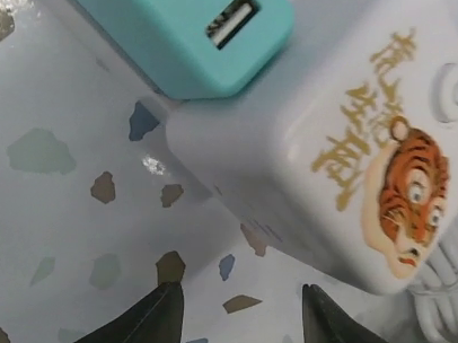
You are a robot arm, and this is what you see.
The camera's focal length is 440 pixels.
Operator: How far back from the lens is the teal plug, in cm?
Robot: approximately 8.7 centimetres
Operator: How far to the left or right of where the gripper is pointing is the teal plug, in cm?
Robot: left: 0.5 centimetres
